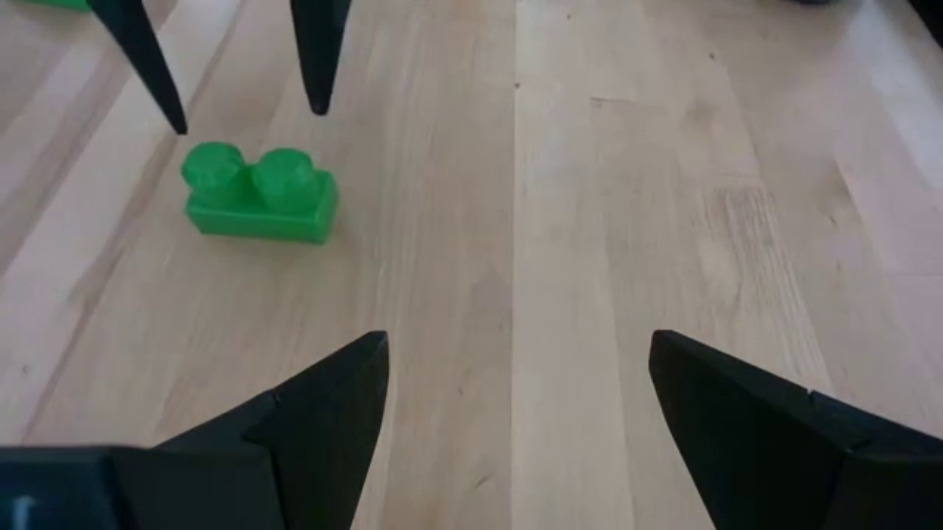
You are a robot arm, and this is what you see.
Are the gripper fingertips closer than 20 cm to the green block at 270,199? Yes.
